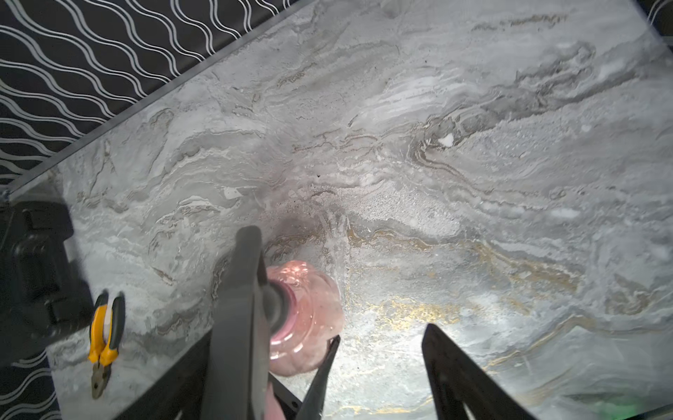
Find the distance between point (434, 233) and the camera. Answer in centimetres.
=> Depth: 35.2 cm.
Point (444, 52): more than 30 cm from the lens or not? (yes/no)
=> Yes
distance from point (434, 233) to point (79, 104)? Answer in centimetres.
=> About 66.2 cm apart.
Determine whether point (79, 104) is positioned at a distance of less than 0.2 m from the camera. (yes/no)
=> No
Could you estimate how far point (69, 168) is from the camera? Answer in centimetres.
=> Approximately 48.4 cm.
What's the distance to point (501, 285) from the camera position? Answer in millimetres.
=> About 331 mm from the camera.
